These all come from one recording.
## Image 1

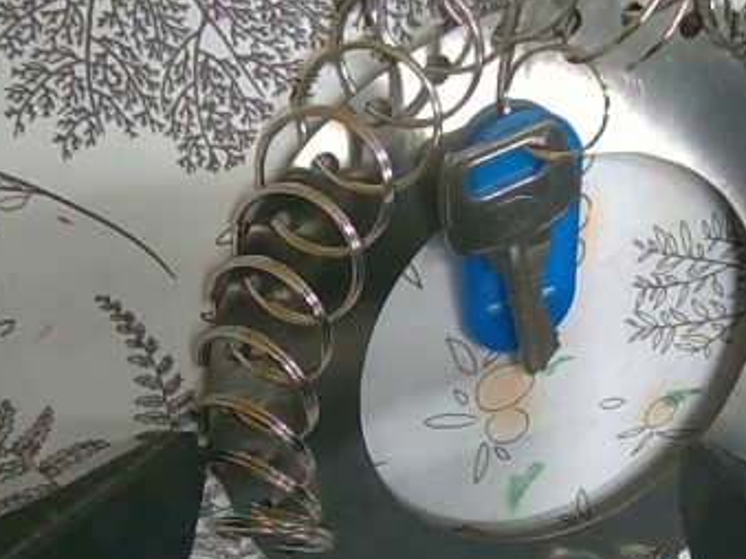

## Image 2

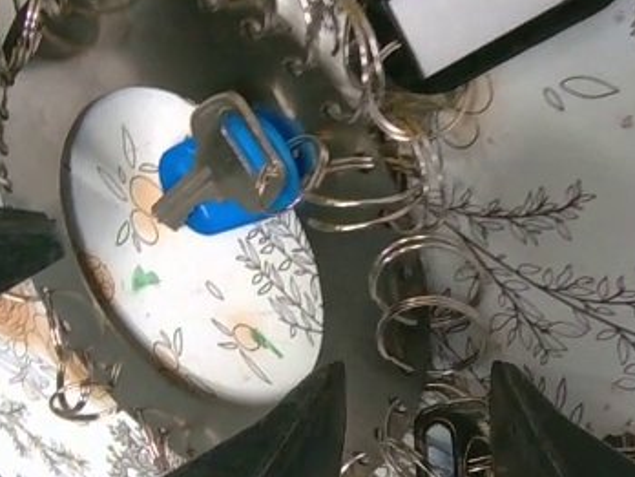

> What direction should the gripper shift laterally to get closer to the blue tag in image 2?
Left.
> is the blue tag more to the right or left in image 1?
Right.
